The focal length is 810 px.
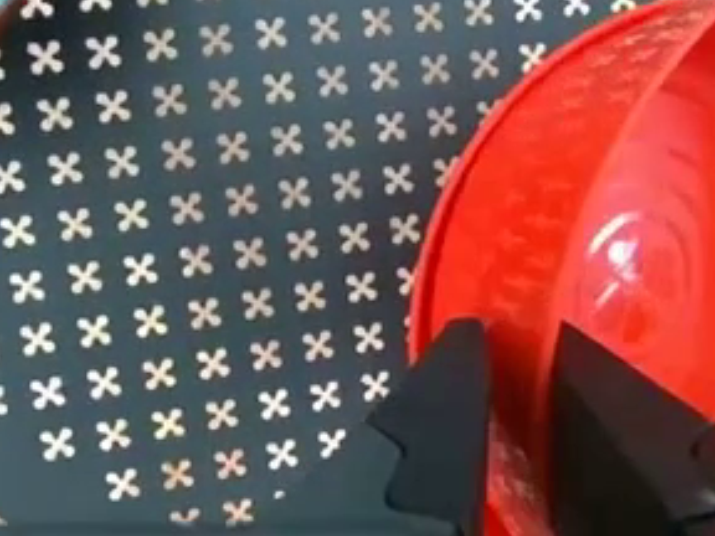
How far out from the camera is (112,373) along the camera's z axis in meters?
0.177

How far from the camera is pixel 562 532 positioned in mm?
90

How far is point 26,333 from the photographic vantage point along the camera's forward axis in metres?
0.174

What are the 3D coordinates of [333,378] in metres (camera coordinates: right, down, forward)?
(-0.005, 0.025, 0.184)

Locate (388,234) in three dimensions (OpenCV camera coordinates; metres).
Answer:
(0.007, -0.008, 0.180)

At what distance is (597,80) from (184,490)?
12.8 cm

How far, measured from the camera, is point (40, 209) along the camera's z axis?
0.170 metres

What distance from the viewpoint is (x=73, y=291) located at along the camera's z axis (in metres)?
0.174

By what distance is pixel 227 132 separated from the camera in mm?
173

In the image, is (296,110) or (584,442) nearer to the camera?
(584,442)

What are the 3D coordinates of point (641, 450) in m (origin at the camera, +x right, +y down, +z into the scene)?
(0.024, 0.015, 0.068)

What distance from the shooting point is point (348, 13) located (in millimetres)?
172

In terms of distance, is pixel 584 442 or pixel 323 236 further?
pixel 323 236

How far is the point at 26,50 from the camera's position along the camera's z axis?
16.5 cm

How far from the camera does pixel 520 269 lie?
0.099 m

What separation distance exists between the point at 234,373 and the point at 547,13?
106 millimetres

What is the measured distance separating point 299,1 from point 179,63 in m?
0.028

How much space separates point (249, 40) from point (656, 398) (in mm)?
122

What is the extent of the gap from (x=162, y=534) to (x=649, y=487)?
0.042 meters

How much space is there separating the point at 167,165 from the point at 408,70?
55 millimetres
